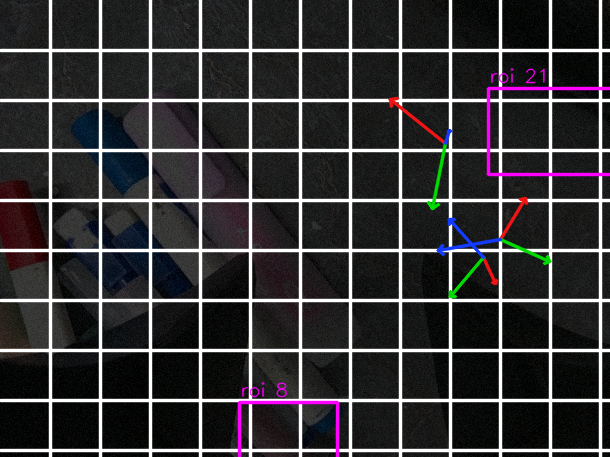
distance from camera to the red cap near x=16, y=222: 151 mm.
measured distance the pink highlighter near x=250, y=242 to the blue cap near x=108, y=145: 61 mm.
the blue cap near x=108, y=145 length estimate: 31 mm.
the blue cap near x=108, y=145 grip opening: 15 mm.
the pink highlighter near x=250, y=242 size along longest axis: 117 mm.
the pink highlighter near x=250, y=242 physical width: 23 mm.
